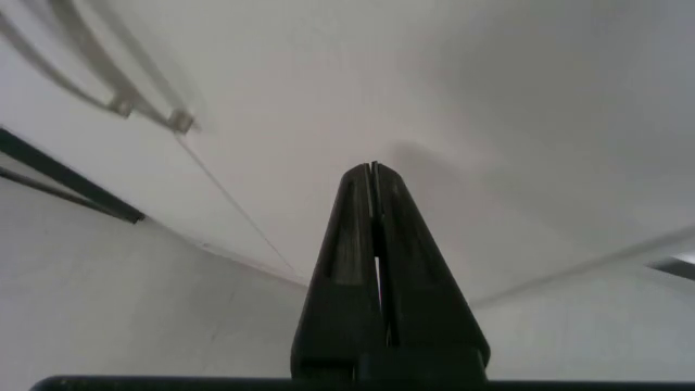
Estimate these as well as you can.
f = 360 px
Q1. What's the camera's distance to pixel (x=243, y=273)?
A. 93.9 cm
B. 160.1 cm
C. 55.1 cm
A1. A

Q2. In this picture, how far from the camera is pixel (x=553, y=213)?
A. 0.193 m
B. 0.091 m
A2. A

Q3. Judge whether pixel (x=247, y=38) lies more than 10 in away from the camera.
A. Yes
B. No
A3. B

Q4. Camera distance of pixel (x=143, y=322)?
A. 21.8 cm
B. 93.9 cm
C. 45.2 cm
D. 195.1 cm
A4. B

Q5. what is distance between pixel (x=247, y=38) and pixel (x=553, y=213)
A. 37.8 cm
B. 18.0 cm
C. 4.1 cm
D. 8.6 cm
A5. B

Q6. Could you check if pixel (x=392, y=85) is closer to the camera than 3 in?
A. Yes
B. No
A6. B

